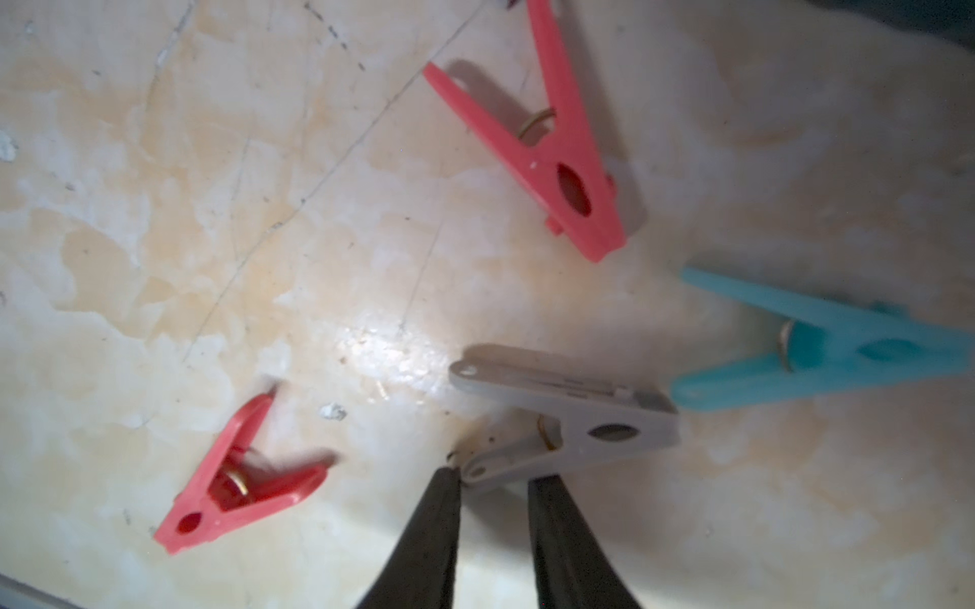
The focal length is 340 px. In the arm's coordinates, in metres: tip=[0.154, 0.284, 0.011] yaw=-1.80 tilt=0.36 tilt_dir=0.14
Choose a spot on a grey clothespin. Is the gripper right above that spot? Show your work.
Grey clothespin: pixel (605, 429)
Going straight down, the gripper lands at: (492, 494)
Gap right in the picture ≈ 0.029 m
Gap up in the picture ≈ 0.022 m
Picture right, in the arm's axes = (cos(yaw), sin(yaw)) = (cos(-1.80), sin(-1.80)) = (-0.227, -0.974)
Picture up, in the arm's axes = (-sin(yaw), cos(yaw)) = (0.974, -0.227)
Move = gap right × picture right + gap up × picture up = 0.029 × (-0.227, -0.974) + 0.022 × (0.974, -0.227) = (0.015, -0.033) m
New position = tip + move = (0.154, 0.284) + (0.015, -0.033) = (0.169, 0.251) m
Length of the move = √(0.015² + (-0.033)²) = 0.036 m
Lined up (within 0.02 m)? 0.036 ≥ 0.02, so no
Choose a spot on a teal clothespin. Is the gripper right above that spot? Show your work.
Teal clothespin: pixel (844, 358)
Going straight down, the gripper lands at: (492, 494)
Gap right in the picture ≈ 0.076 m
Gap up in the picture ≈ 0.042 m
Picture right, in the arm's axes = (cos(yaw), sin(yaw)) = (cos(-1.80), sin(-1.80)) = (-0.227, -0.974)
Picture up, in the arm's axes = (-sin(yaw), cos(yaw)) = (0.974, -0.227)
Move = gap right × picture right + gap up × picture up = 0.076 × (-0.227, -0.974) + 0.042 × (0.974, -0.227) = (0.024, -0.084) m
New position = tip + move = (0.154, 0.284) + (0.024, -0.084) = (0.178, 0.200) m
Length of the move = √(0.024² + (-0.084)²) = 0.087 m
Lined up (within 0.02 m)? 0.087 ≥ 0.02, so no
